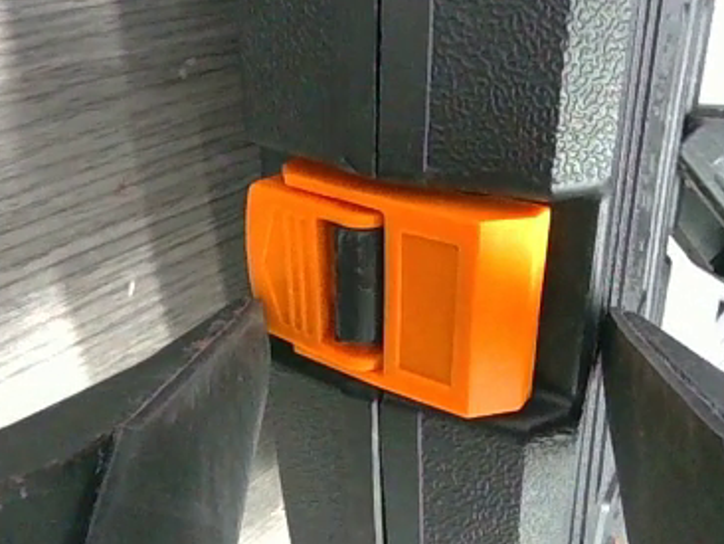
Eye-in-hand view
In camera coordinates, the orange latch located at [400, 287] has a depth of 130 mm.
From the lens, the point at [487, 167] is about 119 mm away.
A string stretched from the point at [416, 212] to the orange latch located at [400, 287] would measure 14 mm.
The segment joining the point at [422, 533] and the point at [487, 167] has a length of 79 mm.
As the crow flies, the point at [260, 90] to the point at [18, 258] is 55 mm.
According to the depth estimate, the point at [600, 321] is 137 mm from the camera.
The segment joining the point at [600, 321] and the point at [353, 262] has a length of 46 mm.
